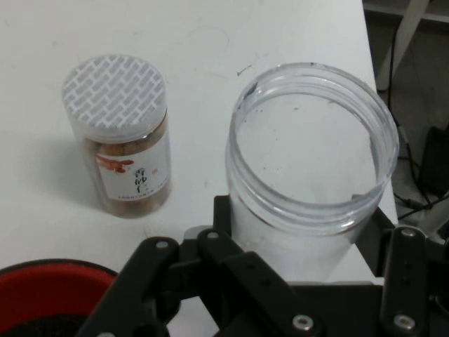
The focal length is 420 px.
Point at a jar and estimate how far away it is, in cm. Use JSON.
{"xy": [114, 94], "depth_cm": 26.8}
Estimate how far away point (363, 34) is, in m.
0.501
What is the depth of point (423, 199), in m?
1.023
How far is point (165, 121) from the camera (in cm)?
28.7
